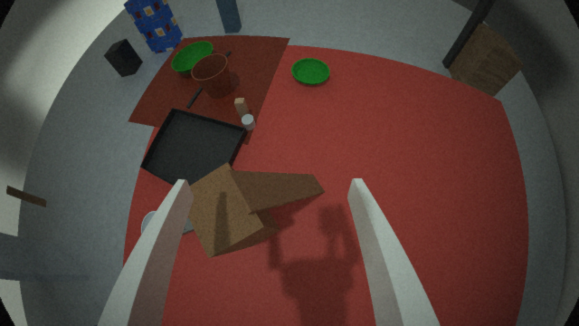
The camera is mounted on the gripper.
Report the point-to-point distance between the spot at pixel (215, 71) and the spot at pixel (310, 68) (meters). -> 0.240
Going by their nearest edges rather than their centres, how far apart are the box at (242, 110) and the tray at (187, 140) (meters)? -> 0.028
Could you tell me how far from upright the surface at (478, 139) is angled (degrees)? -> 90
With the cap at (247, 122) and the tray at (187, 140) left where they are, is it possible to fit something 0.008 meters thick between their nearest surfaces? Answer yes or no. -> No
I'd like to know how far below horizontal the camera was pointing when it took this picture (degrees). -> 70
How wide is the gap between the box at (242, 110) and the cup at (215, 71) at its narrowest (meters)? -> 0.064
